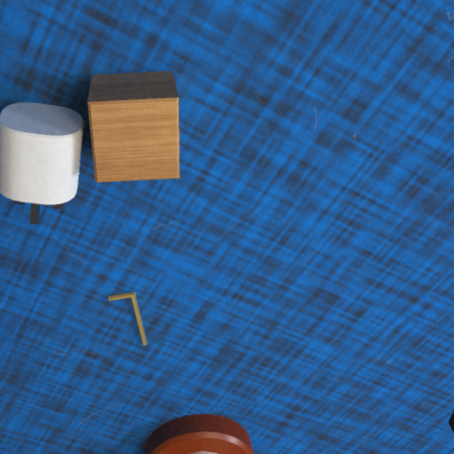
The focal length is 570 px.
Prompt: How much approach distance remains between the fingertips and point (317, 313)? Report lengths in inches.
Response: 9.2 inches

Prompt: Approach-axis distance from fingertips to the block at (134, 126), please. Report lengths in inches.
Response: 7.5 inches

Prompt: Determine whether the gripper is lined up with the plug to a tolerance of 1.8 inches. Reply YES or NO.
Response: NO

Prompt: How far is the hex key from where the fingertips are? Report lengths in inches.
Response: 11.7 inches

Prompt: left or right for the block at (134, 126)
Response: left

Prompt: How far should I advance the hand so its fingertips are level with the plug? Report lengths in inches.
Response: 7.4 inches

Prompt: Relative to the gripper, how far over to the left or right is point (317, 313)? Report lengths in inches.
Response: right: 4.2 inches

